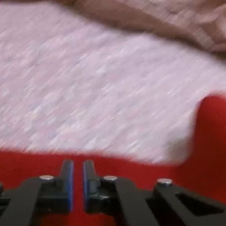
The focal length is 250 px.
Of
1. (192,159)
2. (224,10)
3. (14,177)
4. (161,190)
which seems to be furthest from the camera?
(224,10)

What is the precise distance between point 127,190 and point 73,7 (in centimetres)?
54.5

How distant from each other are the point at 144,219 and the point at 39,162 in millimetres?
145

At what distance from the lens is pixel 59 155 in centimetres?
21.2

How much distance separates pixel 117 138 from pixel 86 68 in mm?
141

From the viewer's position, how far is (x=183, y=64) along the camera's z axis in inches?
17.53

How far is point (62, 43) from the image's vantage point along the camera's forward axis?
1.344 feet

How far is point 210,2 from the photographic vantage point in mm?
467

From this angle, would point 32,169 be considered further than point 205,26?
No

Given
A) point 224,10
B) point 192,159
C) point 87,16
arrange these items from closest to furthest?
point 192,159 < point 224,10 < point 87,16

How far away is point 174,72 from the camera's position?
0.415 m

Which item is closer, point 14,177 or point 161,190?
point 161,190

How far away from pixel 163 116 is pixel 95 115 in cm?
9.1

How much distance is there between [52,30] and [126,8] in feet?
0.507

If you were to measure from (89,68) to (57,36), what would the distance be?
0.368ft

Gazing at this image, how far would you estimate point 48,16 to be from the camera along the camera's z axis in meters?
0.490

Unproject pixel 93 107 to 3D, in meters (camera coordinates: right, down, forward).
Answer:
(-0.023, -0.007, 0.302)

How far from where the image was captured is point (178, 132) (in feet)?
0.994

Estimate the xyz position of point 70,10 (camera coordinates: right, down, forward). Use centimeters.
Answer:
(-9.4, -23.7, 53.5)

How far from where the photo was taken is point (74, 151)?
0.243 metres

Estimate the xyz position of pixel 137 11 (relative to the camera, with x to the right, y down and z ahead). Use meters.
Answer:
(0.052, -0.200, 0.467)

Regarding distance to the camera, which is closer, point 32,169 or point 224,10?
point 32,169

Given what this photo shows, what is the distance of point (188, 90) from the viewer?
0.384 meters
